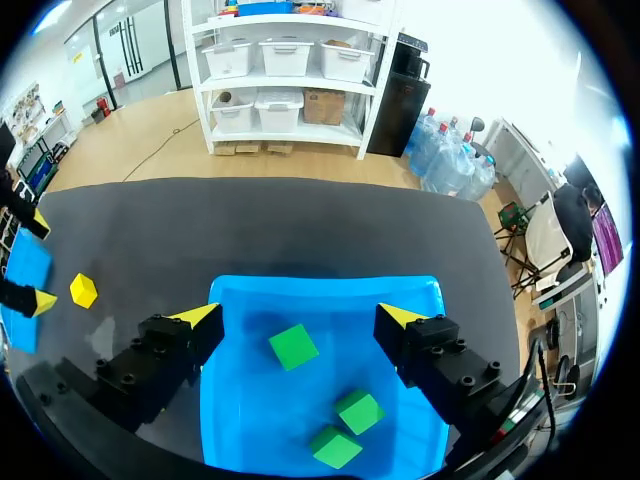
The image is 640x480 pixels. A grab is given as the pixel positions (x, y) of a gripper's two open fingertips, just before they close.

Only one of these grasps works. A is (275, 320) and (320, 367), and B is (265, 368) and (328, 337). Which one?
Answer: B

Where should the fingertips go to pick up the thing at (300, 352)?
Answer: [[261, 362], [328, 337]]

